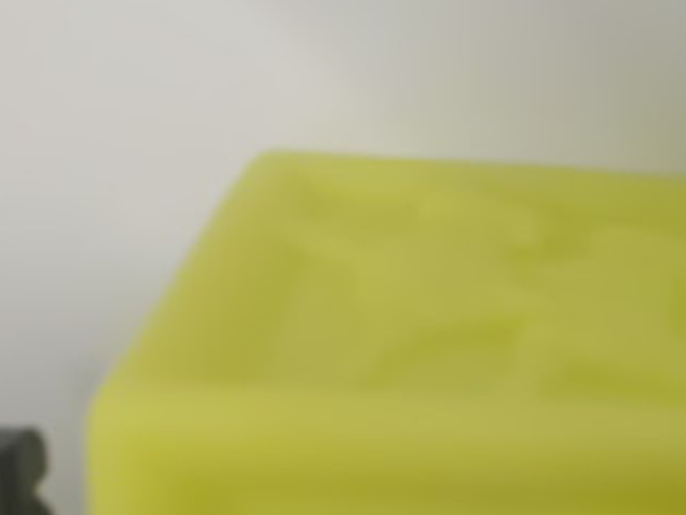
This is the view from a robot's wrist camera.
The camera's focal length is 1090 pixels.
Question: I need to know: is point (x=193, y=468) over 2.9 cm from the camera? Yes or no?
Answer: Yes.

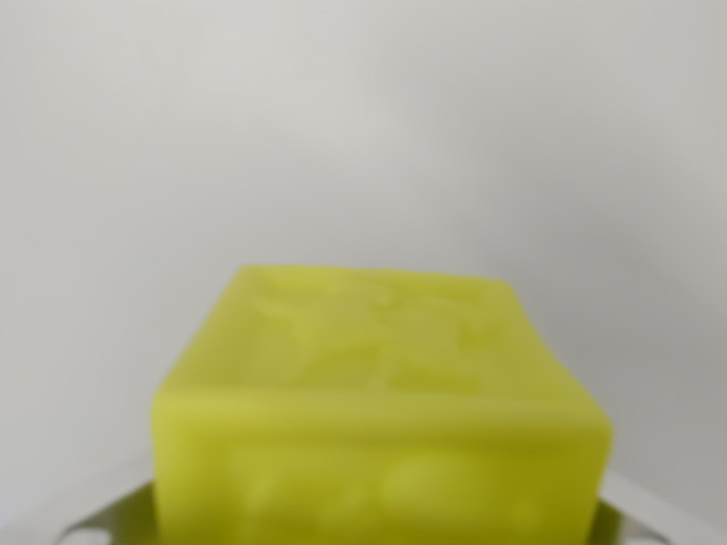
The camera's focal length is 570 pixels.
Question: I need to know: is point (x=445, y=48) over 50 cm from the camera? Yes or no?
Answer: No.

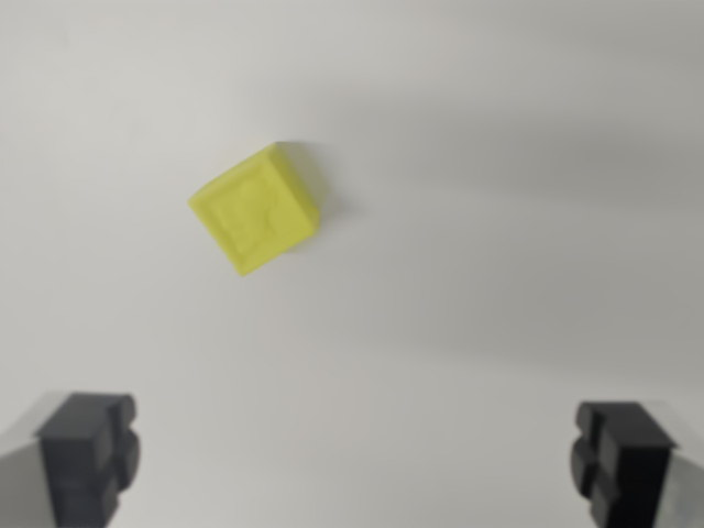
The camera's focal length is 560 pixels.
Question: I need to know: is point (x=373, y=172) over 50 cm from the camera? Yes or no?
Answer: No.

